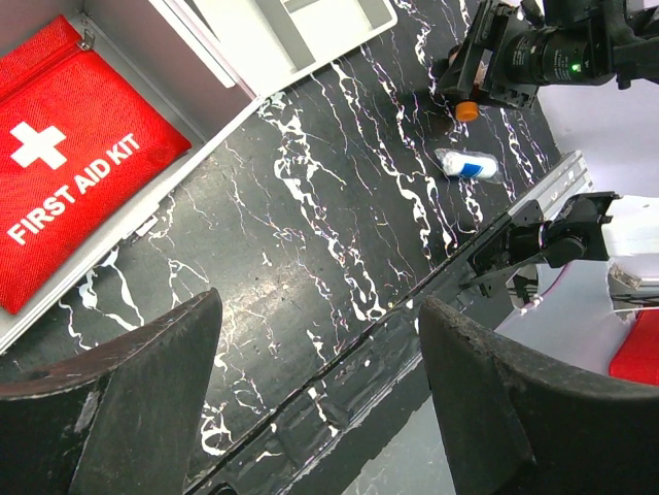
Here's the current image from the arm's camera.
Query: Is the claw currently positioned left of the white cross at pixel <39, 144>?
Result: Nope.
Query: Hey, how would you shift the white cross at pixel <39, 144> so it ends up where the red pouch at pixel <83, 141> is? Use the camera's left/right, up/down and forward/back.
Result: Right by 0.022 m, up by 0.006 m and forward by 0.016 m.
